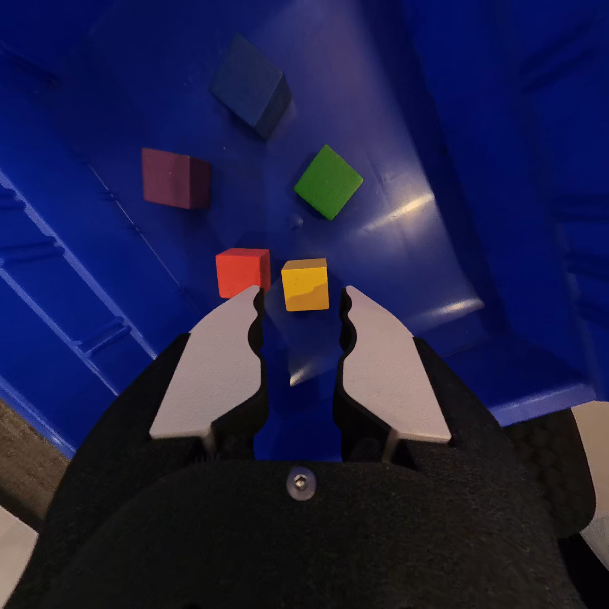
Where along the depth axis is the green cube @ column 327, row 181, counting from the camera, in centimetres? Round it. 12cm
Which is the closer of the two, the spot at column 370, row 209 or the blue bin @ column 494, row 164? the blue bin @ column 494, row 164
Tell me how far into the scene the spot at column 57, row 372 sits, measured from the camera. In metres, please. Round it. 0.10m
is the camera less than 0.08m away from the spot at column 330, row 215 no
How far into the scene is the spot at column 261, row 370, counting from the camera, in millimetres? 79mm
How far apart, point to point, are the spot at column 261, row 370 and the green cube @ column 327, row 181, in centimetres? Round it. 9cm
